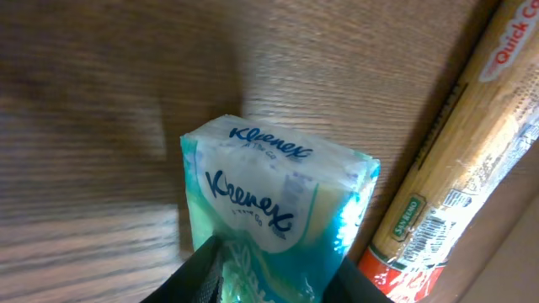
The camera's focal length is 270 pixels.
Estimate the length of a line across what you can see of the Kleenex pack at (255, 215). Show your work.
Real size: about 5.1 cm
Edge pixels: (186, 197), (352, 240)
Size in pixels = sqrt((352 - 186)^2 + (240 - 197)^2) = 171 px
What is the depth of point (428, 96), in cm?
15.8
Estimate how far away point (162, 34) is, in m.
0.075
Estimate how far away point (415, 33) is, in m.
0.129
